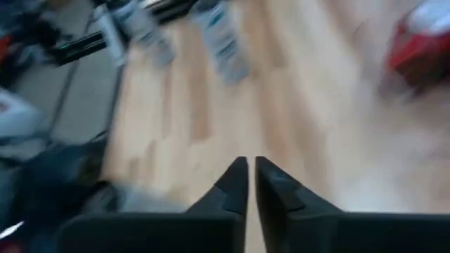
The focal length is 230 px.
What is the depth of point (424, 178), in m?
0.274
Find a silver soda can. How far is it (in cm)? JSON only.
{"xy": [209, 10], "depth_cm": 32.5}
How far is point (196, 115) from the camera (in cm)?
44.0
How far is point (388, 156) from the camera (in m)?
0.298
